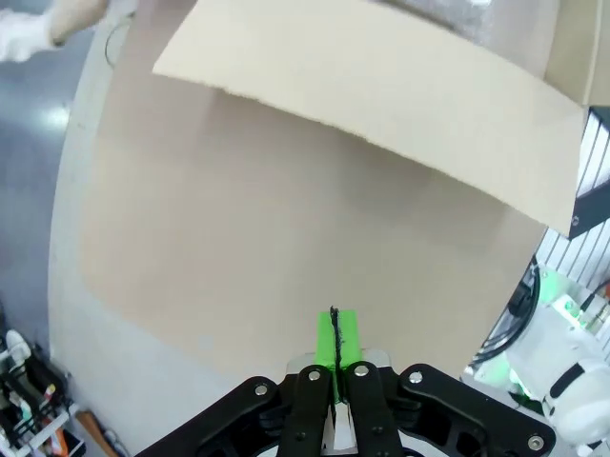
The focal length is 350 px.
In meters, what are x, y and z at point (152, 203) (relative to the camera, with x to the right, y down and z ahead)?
(-0.199, -0.039, 0.427)

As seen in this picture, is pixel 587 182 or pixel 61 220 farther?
pixel 61 220

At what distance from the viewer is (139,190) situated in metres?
0.427

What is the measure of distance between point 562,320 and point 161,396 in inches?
73.83

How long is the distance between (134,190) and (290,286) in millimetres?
245

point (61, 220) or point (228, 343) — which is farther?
point (61, 220)

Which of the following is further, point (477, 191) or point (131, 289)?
point (131, 289)

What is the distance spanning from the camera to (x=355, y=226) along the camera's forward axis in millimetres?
385

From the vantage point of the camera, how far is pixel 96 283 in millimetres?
481

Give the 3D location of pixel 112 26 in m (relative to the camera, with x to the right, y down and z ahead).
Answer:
(-0.909, -0.989, 1.265)

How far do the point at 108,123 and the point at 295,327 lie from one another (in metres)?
0.380

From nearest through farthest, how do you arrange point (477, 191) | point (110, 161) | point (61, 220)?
point (477, 191)
point (110, 161)
point (61, 220)

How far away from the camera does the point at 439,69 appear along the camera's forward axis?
21.8 centimetres

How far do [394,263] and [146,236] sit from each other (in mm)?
325

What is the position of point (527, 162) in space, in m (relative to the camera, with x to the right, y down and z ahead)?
(0.159, -0.050, 0.205)

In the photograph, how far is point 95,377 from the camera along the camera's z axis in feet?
5.751

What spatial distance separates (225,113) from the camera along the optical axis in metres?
0.382

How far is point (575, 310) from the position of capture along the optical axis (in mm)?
441

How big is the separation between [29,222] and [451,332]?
224.1 cm

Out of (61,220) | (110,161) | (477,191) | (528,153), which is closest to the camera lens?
(528,153)

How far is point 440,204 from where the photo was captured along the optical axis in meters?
0.361

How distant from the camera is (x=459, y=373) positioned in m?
0.402

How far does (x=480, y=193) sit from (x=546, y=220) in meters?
0.158
